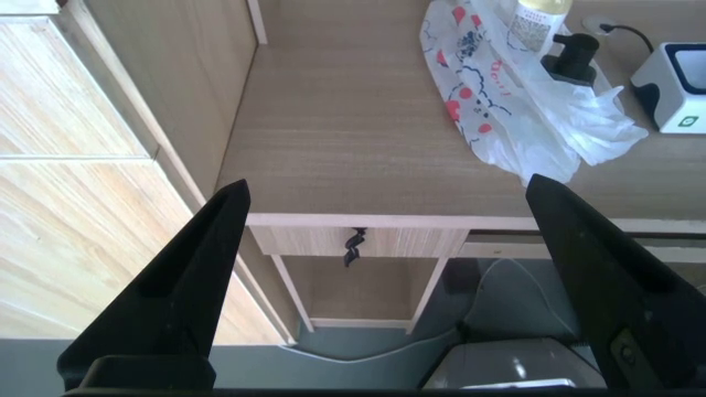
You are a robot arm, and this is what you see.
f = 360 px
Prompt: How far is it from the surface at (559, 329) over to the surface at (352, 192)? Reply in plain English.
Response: 88.3 centimetres or so.

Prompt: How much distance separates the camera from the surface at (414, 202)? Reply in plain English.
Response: It's about 42.2 centimetres away.

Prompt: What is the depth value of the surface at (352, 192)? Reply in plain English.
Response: 43.0 centimetres.

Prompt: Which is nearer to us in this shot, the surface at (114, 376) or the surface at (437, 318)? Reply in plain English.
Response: Looks like the surface at (114, 376).

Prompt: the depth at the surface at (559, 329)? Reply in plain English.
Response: The camera is 100.4 centimetres from the surface at (559, 329).

